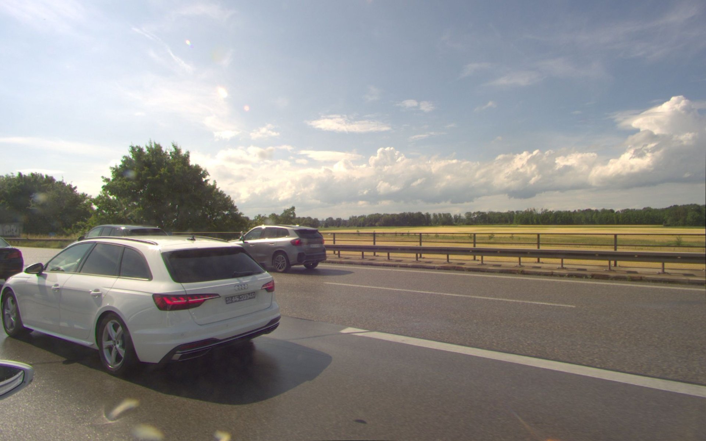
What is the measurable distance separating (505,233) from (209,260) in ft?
40.7

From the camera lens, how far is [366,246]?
16.1 m

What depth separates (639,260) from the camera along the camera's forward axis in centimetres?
1096

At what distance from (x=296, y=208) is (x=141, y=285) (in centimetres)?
3095

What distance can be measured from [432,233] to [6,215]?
190ft

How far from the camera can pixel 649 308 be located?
6.75 m

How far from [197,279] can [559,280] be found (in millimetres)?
10364

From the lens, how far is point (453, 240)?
15.2m

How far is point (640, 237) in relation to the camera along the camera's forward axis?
11892mm

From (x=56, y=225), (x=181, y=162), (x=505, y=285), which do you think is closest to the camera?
(x=505, y=285)

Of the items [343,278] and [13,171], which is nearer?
[343,278]

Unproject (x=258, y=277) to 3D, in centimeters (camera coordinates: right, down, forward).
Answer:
(-112, 57, 426)

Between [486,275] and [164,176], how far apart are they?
28291mm

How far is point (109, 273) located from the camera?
4.43m

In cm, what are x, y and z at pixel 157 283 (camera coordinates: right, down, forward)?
(-198, 55, 365)

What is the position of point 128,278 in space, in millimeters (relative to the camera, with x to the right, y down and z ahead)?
(-2423, 532, 3881)

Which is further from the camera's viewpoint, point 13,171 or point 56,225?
point 13,171

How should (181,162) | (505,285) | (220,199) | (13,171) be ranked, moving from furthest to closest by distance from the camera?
(13,171)
(220,199)
(181,162)
(505,285)

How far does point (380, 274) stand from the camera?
11.8m

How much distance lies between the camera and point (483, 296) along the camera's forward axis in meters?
8.16

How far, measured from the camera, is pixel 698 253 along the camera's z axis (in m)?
10.2

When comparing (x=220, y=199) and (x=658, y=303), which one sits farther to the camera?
(x=220, y=199)

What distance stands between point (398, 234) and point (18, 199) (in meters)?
53.0
